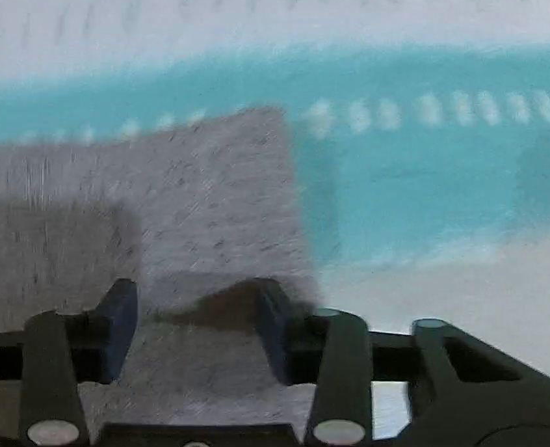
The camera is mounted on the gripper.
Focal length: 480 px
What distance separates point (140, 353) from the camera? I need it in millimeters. About 130 millimeters.
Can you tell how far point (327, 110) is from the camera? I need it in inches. About 6.5 inches.
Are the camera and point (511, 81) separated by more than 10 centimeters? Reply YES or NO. YES.
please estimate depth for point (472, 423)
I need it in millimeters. About 62 millimeters.
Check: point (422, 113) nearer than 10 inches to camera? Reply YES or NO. YES.
